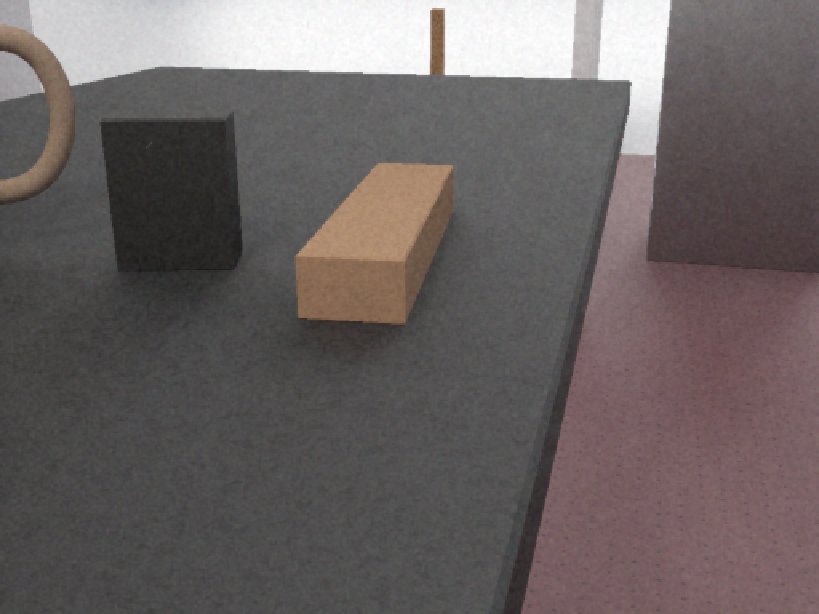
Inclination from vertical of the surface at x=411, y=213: 90°
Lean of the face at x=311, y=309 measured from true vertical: 0°
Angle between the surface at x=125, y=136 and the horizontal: 90°
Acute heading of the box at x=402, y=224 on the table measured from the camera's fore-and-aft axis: 9°
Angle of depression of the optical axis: 21°
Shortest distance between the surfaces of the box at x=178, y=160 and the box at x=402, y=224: 3.7 cm
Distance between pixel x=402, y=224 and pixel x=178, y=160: 8.5 cm
